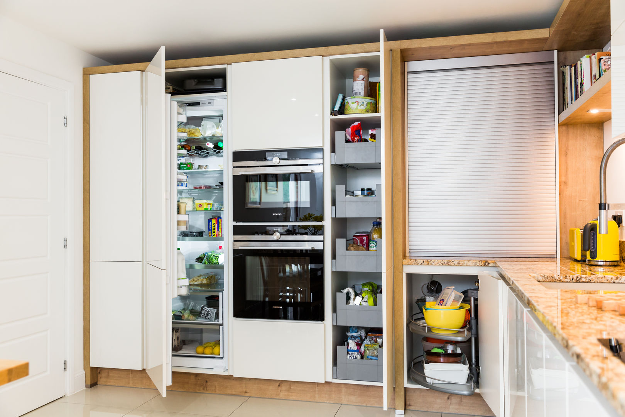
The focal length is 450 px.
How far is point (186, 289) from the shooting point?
2.81 m

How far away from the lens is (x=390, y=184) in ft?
8.79

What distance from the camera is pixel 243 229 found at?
295 centimetres

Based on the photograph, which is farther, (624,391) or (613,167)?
(613,167)

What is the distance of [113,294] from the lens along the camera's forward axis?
314 centimetres

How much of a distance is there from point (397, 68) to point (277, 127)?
84cm

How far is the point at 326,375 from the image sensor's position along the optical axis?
9.34 feet

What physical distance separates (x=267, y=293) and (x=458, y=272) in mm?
1185

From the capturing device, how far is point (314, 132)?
2.85 m

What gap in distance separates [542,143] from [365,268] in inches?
52.8

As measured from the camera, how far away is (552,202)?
9.13 feet

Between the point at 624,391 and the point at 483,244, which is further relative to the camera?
the point at 483,244

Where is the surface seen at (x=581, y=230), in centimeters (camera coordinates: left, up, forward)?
(-146, -12, 246)

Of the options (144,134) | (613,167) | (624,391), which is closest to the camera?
(624,391)

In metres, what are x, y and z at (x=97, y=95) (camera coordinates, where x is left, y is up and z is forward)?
(1.53, 0.80, 3.20)

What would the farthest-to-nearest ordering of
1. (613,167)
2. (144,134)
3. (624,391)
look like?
1. (144,134)
2. (613,167)
3. (624,391)

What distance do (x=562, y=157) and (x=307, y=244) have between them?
1.66 metres

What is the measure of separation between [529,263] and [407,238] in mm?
754

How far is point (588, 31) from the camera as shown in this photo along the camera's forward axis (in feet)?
8.07

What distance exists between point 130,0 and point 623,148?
9.18 ft

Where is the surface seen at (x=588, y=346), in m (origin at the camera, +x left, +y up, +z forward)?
(-0.57, -0.28, 0.93)

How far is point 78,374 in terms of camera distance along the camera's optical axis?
3.15 meters
